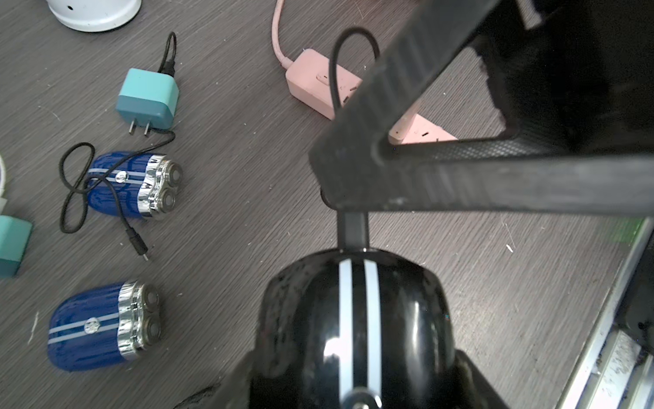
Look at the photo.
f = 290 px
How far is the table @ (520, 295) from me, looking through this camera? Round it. about 10 in
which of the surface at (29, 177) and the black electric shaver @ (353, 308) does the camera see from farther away the surface at (29, 177)
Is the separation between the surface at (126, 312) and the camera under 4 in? nope
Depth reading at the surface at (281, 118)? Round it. about 13 in
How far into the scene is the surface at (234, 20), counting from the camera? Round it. about 14 in
